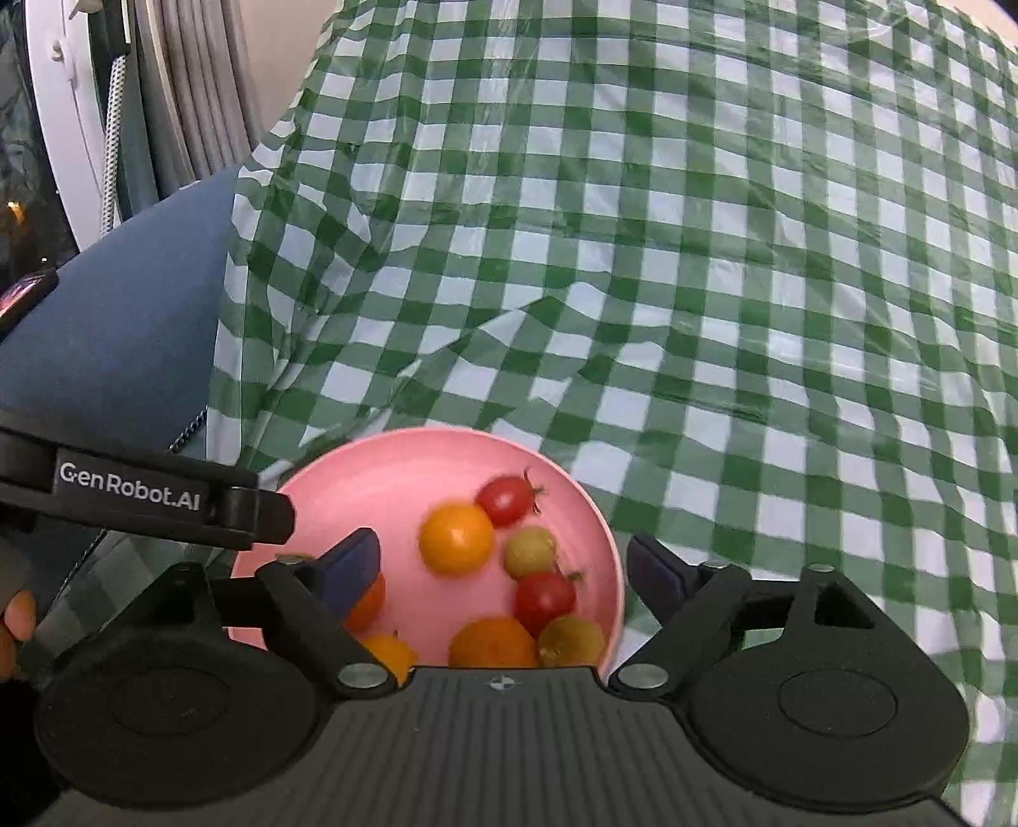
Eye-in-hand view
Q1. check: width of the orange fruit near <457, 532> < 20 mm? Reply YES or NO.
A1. NO

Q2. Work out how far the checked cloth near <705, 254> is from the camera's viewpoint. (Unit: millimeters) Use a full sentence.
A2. Along the camera's viewing axis, the checked cloth near <705, 254> is 388 mm out.

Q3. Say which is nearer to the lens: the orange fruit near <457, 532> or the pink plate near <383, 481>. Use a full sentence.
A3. In this photo, of the orange fruit near <457, 532> and the pink plate near <383, 481>, the one closer to the camera is the orange fruit.

